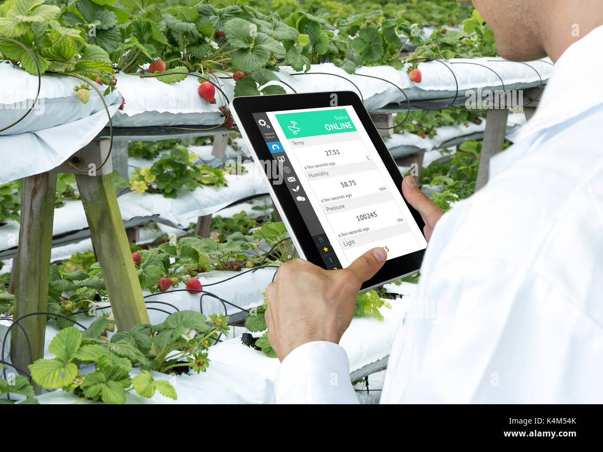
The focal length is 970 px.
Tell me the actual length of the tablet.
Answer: Approximately 0.32 m.
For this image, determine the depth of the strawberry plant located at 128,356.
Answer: About 1.52 m from the camera.
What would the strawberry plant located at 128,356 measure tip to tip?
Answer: Best guess, 0.31 m.
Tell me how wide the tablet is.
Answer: About 0.17 m across.
